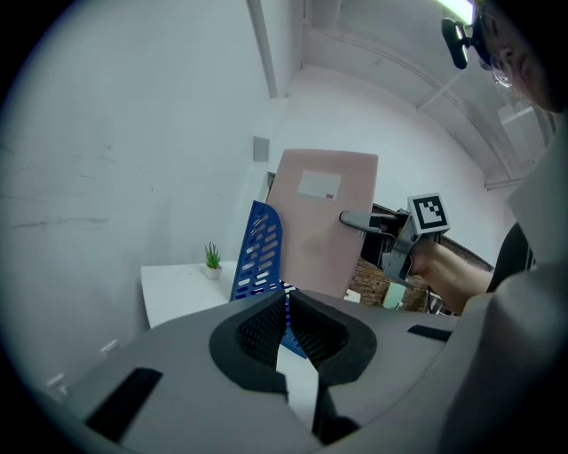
Can the camera see the file holder right now? Answer yes or no.
=> yes
Find the folder and give the pixel. If something is missing from the image, reply "skip".
=> (315, 225)
